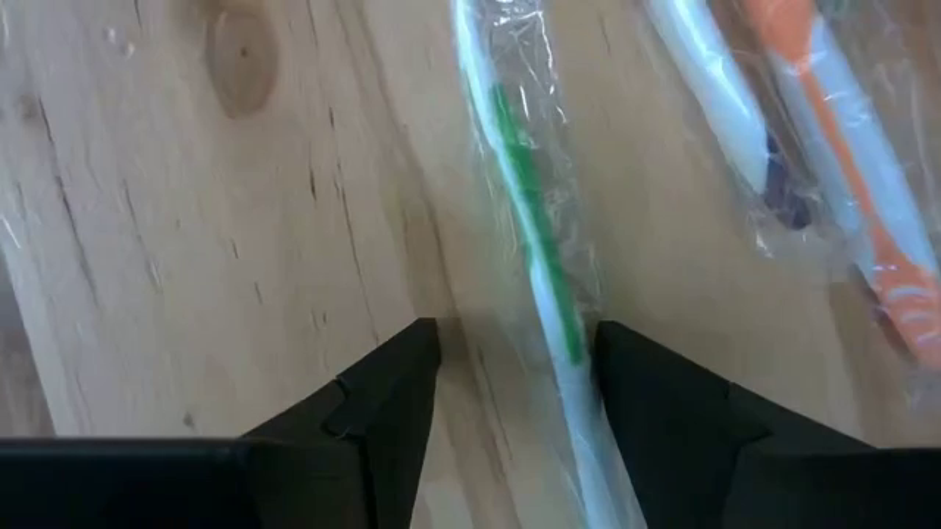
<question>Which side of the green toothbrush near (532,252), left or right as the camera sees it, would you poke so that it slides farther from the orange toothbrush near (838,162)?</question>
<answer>right</answer>
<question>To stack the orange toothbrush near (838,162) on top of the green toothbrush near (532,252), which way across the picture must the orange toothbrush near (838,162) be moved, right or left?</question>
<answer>left</answer>
